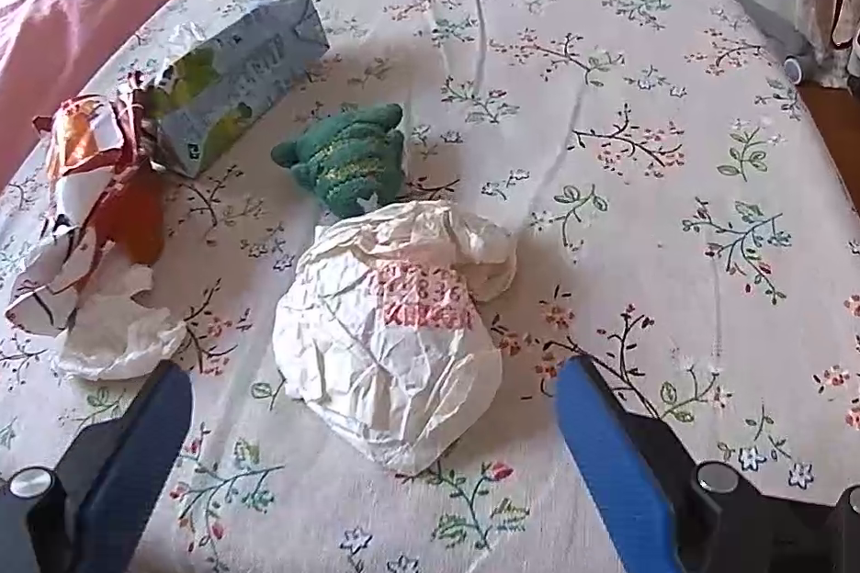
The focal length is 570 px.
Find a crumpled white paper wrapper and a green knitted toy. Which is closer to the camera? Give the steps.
Crumpled white paper wrapper: at (392, 332), depth ~ 17.1 cm
Green knitted toy: at (346, 158), depth ~ 24.0 cm
Comparison: 17.1 < 24.0
Answer: crumpled white paper wrapper
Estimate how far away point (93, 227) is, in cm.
22.8
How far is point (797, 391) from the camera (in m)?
0.139
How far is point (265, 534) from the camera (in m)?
0.158
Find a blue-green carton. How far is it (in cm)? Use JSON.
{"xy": [236, 84], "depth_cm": 30.5}
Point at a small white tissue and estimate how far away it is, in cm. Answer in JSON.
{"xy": [117, 332], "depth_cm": 22.4}
